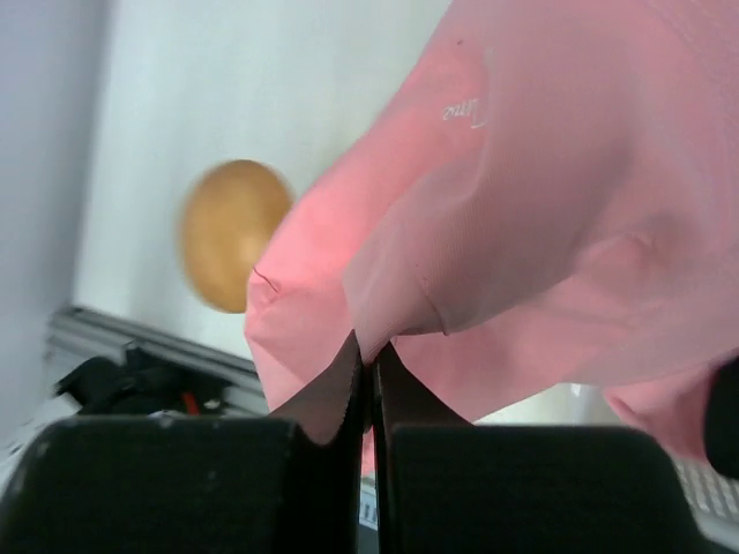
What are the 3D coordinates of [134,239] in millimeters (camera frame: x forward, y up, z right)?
(717, 53, -371)

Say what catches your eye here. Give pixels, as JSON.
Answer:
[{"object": "pink hat", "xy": [543, 208]}]

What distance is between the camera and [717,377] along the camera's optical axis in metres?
0.346

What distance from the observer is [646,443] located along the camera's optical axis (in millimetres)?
36

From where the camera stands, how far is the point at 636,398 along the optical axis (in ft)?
1.206

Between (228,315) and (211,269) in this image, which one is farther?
(228,315)

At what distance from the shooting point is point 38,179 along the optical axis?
2.451 feet

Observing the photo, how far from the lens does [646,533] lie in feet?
0.101

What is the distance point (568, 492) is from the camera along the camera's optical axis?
0.033m

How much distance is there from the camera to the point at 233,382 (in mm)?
624

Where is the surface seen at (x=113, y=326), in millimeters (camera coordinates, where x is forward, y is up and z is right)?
(731, -85, -412)

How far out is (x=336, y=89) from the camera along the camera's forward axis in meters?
0.578

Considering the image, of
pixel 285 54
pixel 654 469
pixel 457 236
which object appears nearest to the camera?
pixel 654 469

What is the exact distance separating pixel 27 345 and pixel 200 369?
14.46 inches

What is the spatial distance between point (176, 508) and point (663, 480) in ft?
0.118

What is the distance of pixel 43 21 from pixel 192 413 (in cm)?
64.9

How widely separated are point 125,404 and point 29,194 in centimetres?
42.9

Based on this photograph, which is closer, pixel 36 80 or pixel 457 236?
pixel 457 236
